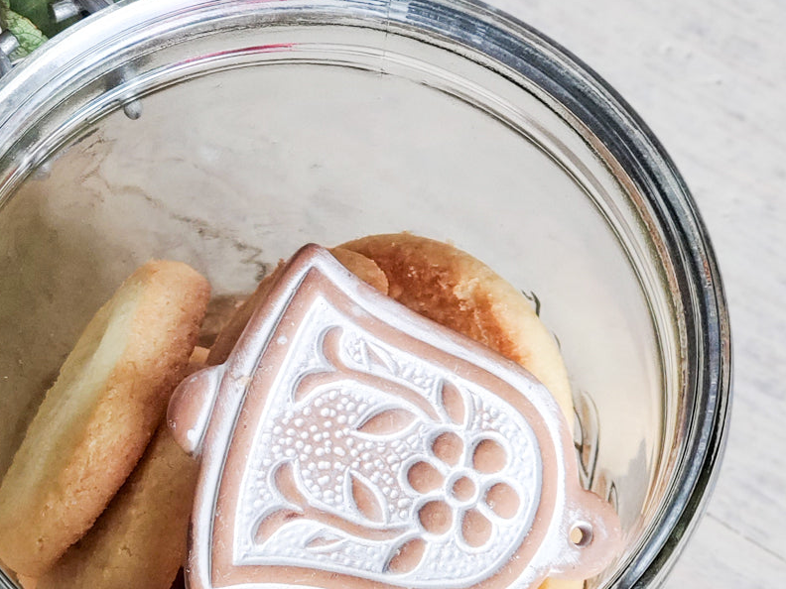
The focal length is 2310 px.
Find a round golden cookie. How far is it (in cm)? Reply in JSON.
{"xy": [98, 414], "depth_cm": 34.6}
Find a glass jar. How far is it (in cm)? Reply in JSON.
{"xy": [230, 202], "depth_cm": 38.7}
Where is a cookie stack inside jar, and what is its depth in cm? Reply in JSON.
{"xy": [316, 514], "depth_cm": 33.1}
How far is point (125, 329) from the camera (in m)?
0.351
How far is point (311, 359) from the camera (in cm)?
33.4
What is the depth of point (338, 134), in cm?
38.7
